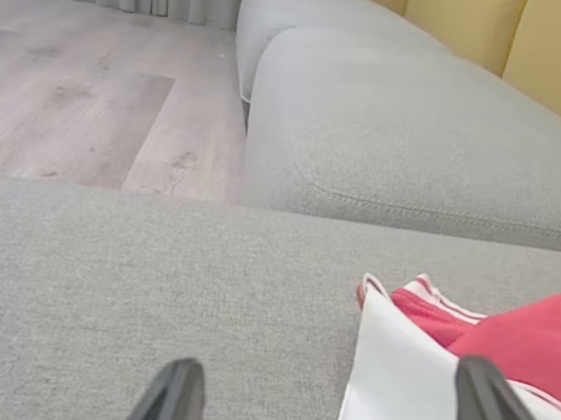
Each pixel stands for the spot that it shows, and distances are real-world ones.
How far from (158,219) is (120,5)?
3.473 m

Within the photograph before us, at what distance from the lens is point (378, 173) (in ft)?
2.210

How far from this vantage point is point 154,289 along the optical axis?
314 mm

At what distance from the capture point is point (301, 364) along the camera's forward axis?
27.2cm

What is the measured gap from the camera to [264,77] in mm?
1288

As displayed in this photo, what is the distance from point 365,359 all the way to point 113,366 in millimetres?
102

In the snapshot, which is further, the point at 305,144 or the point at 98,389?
the point at 305,144

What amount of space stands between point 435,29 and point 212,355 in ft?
7.132

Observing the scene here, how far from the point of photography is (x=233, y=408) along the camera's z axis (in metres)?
0.241

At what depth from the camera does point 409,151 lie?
72.0cm

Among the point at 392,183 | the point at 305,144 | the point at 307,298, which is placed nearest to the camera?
the point at 307,298

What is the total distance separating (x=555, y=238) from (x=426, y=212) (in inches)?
5.62

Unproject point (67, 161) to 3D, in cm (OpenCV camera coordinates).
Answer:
(-47.3, -10.2, 149.3)

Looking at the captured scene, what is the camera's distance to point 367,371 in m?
0.244

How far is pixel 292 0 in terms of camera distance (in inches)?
84.95

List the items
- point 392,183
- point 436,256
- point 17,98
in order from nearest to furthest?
point 436,256 → point 392,183 → point 17,98

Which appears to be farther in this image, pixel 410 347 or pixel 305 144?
pixel 305 144

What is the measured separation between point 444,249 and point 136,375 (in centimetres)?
25.5

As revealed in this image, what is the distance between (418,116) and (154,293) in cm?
60.3

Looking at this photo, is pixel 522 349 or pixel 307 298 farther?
pixel 307 298

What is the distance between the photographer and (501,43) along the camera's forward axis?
1720 mm

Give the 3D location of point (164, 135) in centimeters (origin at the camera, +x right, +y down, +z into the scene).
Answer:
(-30.4, -19.0, 177.8)

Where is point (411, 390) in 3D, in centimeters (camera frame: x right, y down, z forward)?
(5.1, 6.9, 23.6)
